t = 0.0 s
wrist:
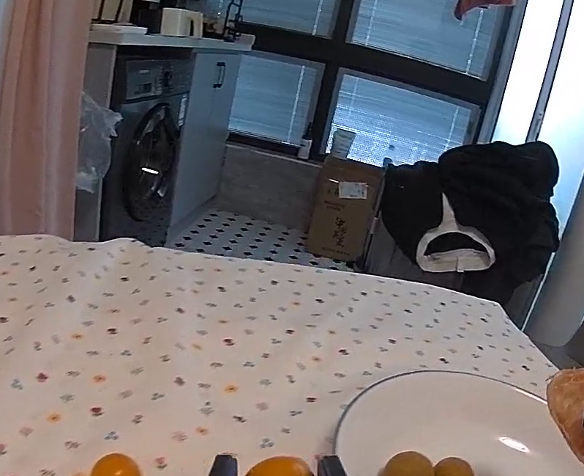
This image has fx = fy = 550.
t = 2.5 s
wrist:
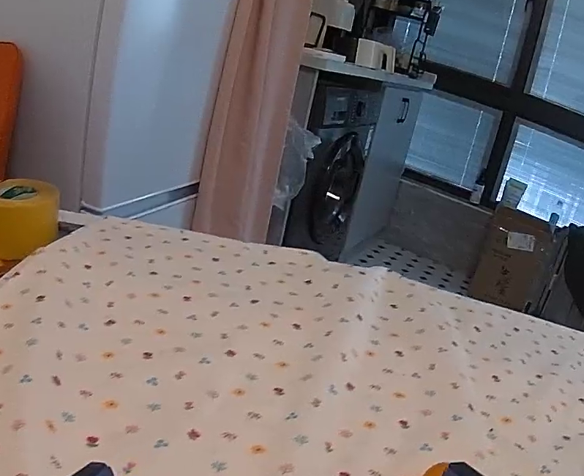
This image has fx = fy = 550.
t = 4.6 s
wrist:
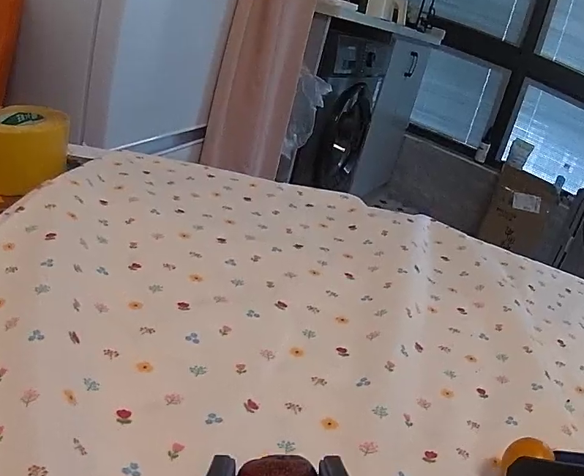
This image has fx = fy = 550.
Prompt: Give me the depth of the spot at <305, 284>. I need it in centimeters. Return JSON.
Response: {"result_cm": 34}

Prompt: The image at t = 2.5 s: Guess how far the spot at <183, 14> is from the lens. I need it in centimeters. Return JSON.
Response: {"result_cm": 99}

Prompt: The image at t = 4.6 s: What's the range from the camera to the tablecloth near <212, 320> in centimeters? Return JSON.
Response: {"result_cm": 28}

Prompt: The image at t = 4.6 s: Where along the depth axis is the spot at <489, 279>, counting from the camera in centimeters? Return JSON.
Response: {"result_cm": 41}

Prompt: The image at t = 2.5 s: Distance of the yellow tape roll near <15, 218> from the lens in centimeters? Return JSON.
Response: {"result_cm": 42}

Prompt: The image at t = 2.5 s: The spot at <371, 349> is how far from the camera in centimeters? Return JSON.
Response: {"result_cm": 42}

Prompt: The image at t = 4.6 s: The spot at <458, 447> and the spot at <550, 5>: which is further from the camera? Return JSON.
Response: {"result": "spot at <550, 5>"}

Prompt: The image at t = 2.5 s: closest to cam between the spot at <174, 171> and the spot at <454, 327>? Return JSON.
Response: {"result": "spot at <454, 327>"}

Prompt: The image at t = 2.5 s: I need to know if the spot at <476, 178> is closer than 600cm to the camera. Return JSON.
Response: {"result": true}

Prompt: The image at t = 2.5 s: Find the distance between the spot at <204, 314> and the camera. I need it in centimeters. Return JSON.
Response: {"result_cm": 41}

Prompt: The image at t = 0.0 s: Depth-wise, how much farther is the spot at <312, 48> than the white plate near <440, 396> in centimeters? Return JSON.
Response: {"result_cm": 239}

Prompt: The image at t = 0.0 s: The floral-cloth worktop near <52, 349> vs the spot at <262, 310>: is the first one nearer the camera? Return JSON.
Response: {"result": true}

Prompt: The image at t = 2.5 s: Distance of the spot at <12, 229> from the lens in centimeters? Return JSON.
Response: {"result_cm": 42}

